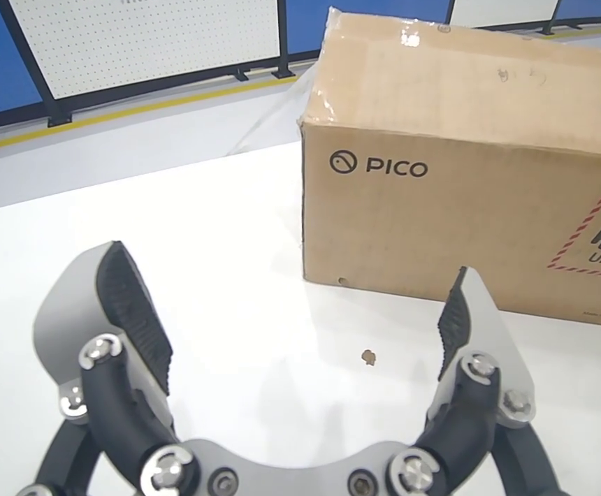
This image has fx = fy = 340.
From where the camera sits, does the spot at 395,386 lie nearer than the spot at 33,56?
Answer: yes
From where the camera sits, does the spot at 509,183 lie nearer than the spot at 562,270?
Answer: yes
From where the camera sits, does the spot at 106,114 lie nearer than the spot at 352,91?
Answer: no
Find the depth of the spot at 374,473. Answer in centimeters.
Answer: roughly 6.2 cm
